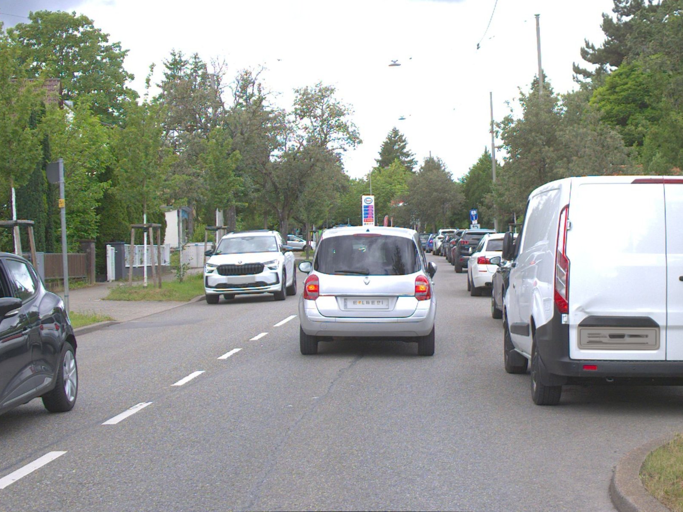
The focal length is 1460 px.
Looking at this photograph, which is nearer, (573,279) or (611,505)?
(611,505)

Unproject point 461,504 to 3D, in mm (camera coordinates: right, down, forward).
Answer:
(679, 1406, 8304)

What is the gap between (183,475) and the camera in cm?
924

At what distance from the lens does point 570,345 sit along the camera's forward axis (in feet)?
39.0

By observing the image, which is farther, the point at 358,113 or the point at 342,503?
the point at 358,113

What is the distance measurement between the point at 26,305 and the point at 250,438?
2.80m

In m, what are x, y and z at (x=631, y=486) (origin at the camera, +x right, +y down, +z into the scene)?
(1.65, 1.30, 8.32)

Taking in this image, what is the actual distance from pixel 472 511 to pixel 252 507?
123 centimetres

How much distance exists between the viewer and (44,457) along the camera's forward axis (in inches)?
399

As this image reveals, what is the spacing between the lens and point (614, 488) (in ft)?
28.9

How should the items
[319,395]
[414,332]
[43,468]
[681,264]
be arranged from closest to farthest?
[43,468] < [681,264] < [319,395] < [414,332]

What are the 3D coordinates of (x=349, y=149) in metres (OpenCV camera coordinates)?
(0.37, -5.09, 70.39)

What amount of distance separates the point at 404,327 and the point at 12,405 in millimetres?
6841

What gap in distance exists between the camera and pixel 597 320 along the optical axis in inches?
466

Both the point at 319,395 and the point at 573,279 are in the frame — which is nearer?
the point at 573,279

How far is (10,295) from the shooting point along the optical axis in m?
11.9

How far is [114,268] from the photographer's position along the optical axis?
48.2 metres

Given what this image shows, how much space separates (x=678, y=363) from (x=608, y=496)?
3.44 metres

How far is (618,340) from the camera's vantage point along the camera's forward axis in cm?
1184

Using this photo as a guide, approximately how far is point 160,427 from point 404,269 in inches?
229

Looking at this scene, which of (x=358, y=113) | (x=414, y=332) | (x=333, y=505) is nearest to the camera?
(x=333, y=505)

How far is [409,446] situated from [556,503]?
2.32m

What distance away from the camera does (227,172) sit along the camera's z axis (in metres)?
48.7
